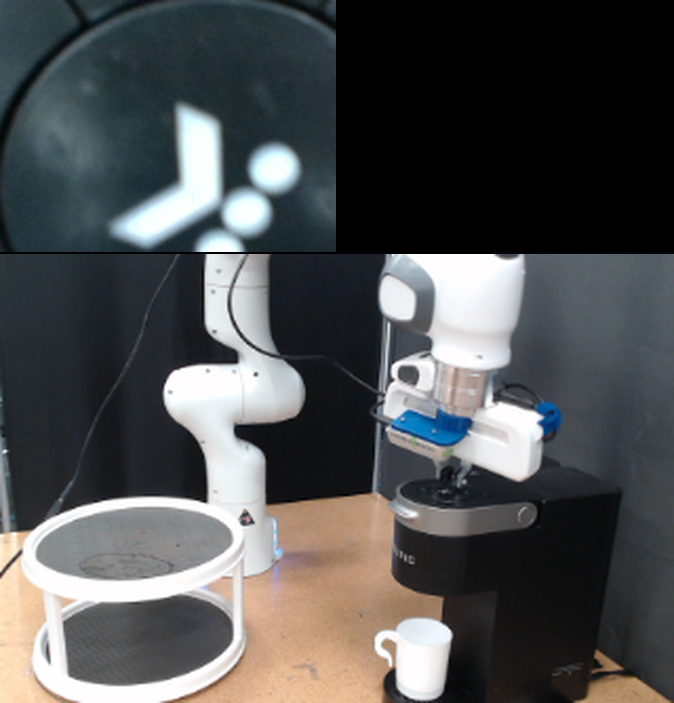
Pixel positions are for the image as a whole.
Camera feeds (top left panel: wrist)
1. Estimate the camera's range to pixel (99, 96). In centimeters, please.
About 6.2 centimeters
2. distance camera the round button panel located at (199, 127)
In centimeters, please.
About 6.4 centimeters
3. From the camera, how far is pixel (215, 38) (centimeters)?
About 6.1 centimeters
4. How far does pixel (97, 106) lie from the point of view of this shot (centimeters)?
About 6.2 centimeters
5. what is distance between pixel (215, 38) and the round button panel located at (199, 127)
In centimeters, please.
About 0.8 centimeters
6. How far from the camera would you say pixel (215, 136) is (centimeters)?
About 6.4 centimeters
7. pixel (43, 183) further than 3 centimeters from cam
Yes
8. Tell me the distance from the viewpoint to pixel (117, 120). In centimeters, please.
About 6.3 centimeters
